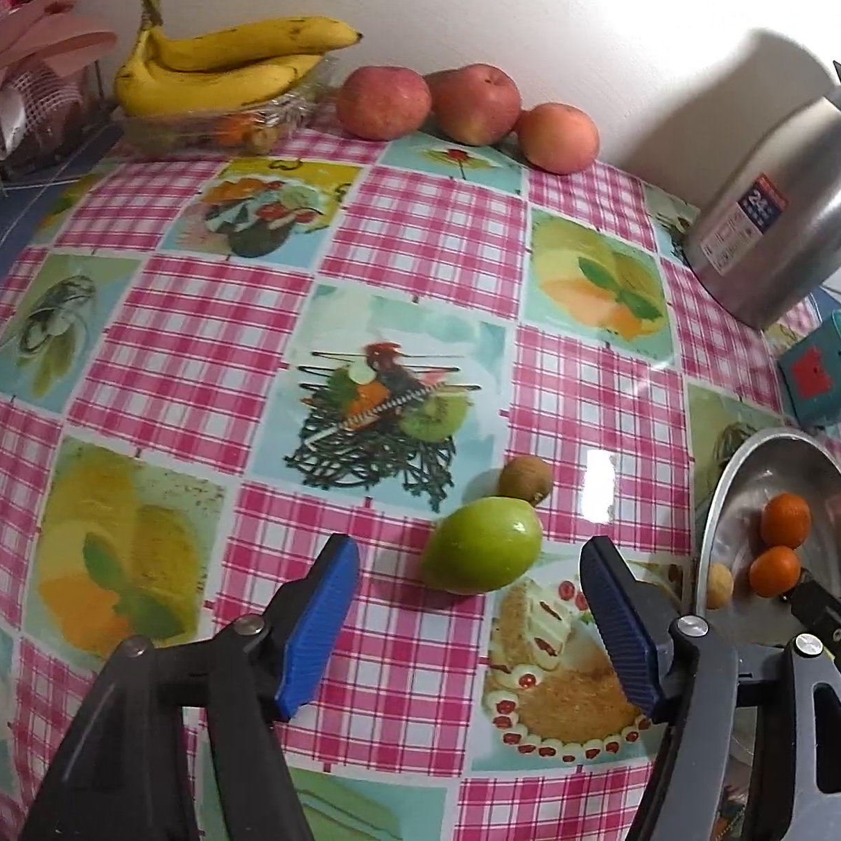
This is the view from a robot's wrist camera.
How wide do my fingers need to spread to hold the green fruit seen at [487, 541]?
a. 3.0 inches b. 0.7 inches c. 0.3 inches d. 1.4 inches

d

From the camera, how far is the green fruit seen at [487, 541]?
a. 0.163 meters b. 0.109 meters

a

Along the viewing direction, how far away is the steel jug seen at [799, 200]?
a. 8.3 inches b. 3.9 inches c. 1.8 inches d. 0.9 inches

a

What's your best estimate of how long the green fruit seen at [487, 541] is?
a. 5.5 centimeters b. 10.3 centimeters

a

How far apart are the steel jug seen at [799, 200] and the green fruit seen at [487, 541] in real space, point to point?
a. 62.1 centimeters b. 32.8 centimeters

b

